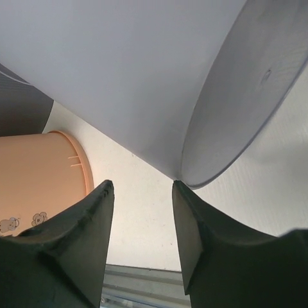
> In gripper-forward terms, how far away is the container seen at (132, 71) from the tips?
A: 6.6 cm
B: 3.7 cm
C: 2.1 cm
C: 2.1 cm
